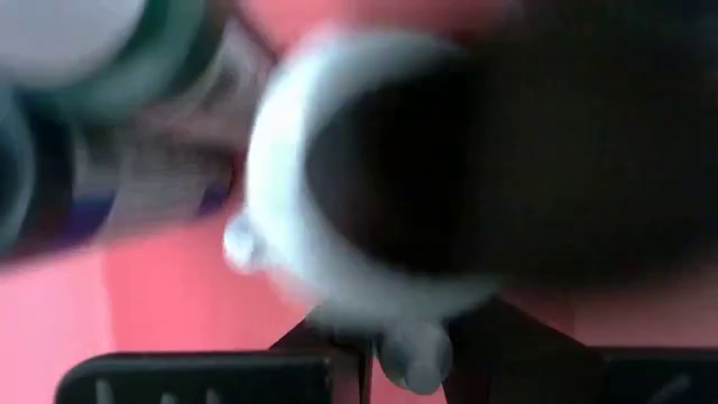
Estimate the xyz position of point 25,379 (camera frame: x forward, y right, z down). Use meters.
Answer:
(0.138, -0.128, 0.066)

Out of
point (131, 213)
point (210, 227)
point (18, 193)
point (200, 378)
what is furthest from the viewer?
point (210, 227)

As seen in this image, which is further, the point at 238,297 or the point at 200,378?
the point at 238,297

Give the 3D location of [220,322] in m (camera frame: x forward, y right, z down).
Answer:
(0.134, -0.052, 0.043)

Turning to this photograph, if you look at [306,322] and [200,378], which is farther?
[306,322]

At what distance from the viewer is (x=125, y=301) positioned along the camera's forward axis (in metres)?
0.133

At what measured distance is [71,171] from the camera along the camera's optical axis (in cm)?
6.9

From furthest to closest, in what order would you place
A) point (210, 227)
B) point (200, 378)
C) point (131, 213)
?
point (210, 227)
point (131, 213)
point (200, 378)

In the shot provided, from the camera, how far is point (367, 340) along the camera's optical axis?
65 millimetres

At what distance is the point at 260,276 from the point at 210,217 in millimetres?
28

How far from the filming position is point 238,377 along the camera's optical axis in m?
0.035

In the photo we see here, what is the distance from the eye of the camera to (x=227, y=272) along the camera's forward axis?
0.434ft

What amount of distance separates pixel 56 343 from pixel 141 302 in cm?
3.8

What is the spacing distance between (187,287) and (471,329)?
0.106m

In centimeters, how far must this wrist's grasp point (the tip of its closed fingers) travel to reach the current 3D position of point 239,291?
6.1

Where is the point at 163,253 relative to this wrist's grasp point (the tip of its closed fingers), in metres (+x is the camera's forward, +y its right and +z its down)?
(0.022, -0.082, -0.002)

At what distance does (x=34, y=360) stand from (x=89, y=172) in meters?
0.115

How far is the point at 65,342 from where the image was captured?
13.6 cm

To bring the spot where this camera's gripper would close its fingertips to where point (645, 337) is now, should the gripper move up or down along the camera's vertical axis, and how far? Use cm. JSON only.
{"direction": "down", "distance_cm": 2.8}

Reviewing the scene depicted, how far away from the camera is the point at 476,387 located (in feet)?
0.216

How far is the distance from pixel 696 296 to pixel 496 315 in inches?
4.33

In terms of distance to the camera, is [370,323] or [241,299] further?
[241,299]

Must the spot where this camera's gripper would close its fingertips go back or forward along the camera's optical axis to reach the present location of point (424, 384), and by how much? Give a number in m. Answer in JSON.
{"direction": "back", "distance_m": 0.039}

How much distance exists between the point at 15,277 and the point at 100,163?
4.00 inches

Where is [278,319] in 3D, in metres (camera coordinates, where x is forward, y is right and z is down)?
(0.134, -0.031, 0.042)

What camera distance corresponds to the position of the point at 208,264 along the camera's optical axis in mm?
131

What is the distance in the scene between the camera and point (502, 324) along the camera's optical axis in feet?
0.215
